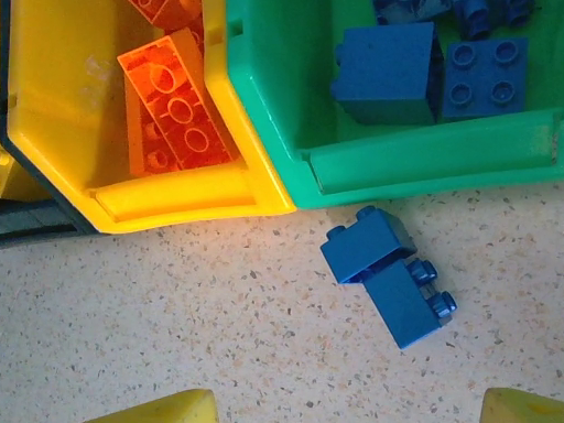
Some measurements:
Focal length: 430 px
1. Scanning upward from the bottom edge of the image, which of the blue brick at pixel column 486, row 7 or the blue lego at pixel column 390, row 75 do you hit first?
The blue lego
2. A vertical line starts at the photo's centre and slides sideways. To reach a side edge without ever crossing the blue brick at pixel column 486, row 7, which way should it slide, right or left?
Left
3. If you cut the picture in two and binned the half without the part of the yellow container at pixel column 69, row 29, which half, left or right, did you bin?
Right
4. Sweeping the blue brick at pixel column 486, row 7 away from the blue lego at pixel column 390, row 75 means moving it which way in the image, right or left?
Right
